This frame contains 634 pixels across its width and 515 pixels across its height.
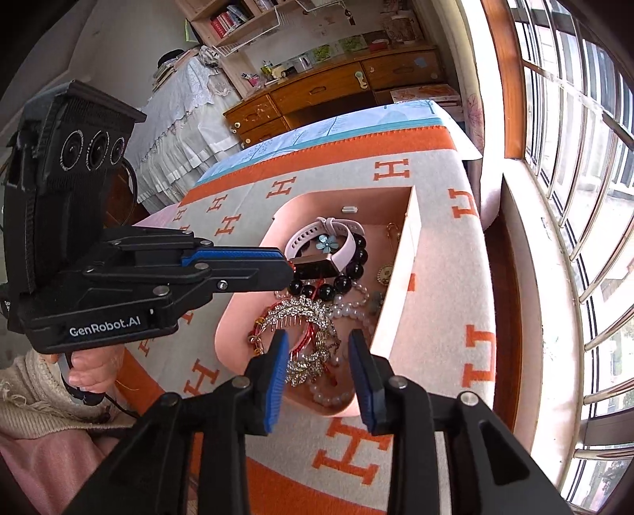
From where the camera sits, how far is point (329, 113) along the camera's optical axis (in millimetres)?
1114

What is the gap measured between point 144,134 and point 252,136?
114.2 cm

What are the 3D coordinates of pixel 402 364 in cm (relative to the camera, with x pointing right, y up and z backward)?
(5.9, -6.4, -15.4)

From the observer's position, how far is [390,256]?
0.663 ft

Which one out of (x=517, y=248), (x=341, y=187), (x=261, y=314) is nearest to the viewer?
(x=261, y=314)

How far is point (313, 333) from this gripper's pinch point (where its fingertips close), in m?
0.057

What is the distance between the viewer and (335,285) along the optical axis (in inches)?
7.81

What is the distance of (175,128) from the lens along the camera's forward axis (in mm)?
1222

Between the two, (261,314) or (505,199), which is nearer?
(261,314)

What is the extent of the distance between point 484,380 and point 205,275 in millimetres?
178

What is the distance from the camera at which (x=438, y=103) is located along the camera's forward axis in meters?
0.591

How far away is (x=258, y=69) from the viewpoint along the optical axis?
3.963ft

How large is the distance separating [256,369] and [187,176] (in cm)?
183.3

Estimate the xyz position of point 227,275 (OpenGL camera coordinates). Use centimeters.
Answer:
(-4.5, -0.1, -11.5)

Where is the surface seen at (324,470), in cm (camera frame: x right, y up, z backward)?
(0.5, -14.0, -13.0)

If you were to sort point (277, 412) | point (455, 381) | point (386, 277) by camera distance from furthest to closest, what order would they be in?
1. point (386, 277)
2. point (455, 381)
3. point (277, 412)

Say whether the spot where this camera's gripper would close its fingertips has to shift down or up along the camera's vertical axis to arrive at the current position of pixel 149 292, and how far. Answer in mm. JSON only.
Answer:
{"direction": "up", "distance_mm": 29}

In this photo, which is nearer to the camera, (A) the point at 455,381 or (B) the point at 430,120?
(A) the point at 455,381

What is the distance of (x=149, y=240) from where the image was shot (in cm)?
12.5

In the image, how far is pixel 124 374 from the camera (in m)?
0.293

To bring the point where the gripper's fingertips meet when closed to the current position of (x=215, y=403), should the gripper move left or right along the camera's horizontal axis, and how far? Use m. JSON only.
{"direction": "left", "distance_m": 0.034}

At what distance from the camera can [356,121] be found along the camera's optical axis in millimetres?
417

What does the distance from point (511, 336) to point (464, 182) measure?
653mm

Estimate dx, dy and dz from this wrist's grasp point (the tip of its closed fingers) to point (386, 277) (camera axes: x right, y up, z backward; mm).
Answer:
(55, 33, -61)

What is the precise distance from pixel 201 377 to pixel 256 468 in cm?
11.9

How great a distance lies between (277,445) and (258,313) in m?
0.122
